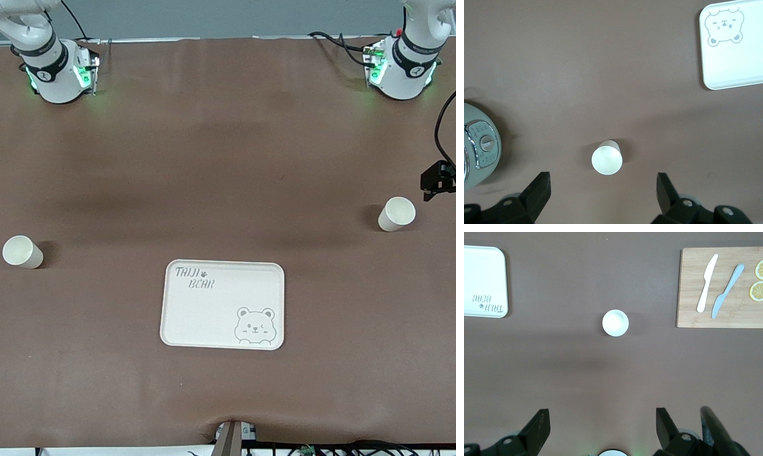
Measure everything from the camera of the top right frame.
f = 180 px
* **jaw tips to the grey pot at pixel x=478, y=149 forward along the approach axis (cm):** 25.5
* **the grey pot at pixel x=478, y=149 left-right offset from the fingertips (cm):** 31.1 left
